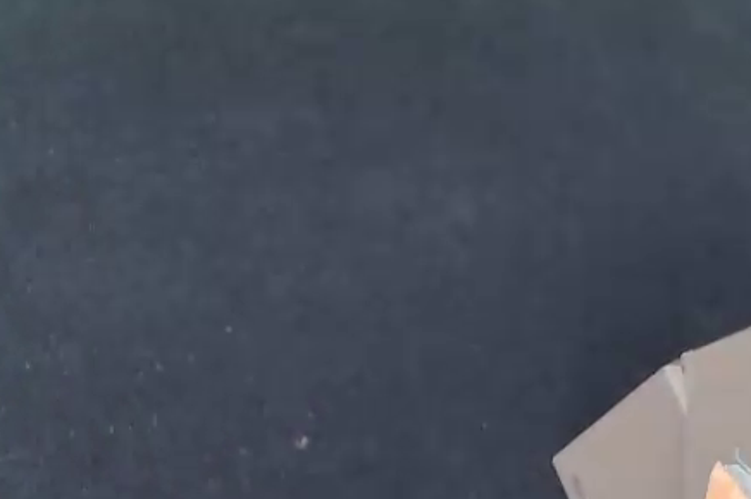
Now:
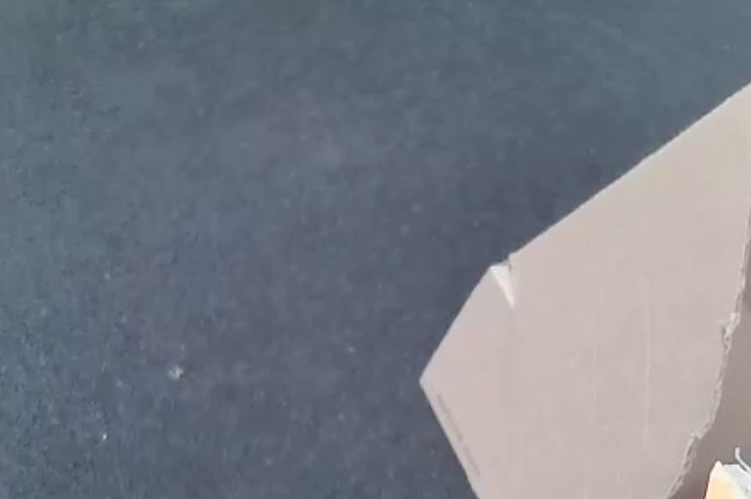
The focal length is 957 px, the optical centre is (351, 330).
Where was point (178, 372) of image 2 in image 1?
[304, 441]
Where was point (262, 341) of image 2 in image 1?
[394, 412]
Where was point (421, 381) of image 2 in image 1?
[554, 460]
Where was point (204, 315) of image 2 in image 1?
[332, 381]
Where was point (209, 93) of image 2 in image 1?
[335, 133]
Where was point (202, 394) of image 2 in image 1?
[330, 468]
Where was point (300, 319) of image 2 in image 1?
[433, 389]
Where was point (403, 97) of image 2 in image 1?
[535, 151]
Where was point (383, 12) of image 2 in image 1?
[511, 56]
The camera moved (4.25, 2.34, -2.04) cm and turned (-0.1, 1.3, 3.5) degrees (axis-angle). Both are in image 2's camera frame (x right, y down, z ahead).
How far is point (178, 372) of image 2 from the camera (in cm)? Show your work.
Same point in image 1: (304, 441)
Lens distortion: small
Corrected for the turn = (304, 441) rotated by (0.1, -1.3, -3.5) degrees = (289, 443)
Shift in x = 289 - 178 = 111 px
Pixels from centre = 289 - 351 = -62 px
Depth = (focal length * move right - pixels from centre * move ahead) / shift = (957 * 4.25 - (-62) * (-2.04)) / 111 = (4067.25 - 126.48) / 111 = 3940.77 / 111 = 35.5 cm
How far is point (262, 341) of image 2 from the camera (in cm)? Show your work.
Same point in image 1: (394, 412)
Lens distortion: small
Corrected for the turn = (394, 412) rotated by (0.1, -1.3, -3.5) degrees = (377, 408)
Shift in x = 377 - 262 = 115 px
Pixels from centre = 377 - 351 = 26 px
Depth = (focal length * move right - pixels from centre * move ahead) / shift = (957 * 4.25 - 26 * (-2.04)) / 115 = (4067.25 - (-53.04)) / 115 = 4120.29 / 115 = 35.8 cm
